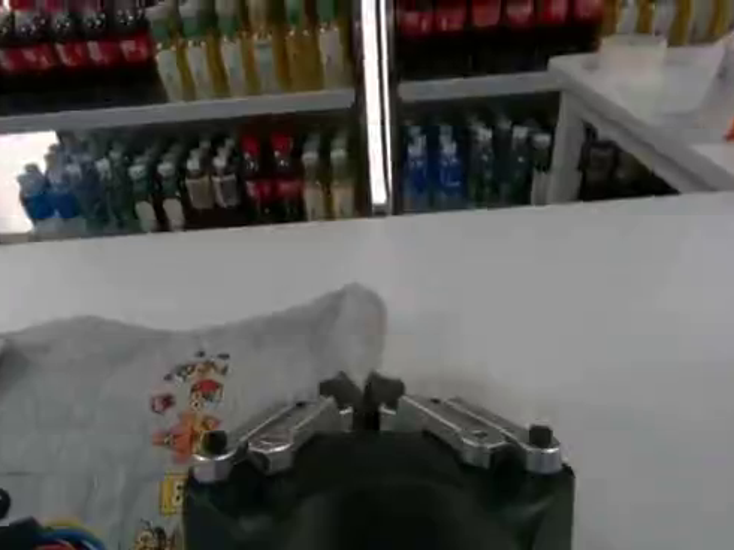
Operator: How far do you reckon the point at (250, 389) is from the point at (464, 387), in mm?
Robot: I'd say 117 millimeters.
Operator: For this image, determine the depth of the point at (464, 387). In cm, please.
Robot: That's 27.6 centimeters.
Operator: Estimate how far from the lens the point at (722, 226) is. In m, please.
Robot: Roughly 0.403 meters from the viewpoint.
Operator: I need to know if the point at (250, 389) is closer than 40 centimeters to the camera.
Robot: yes
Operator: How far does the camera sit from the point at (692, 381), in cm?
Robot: It's 27.1 centimeters away.
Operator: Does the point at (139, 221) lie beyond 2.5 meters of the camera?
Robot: no
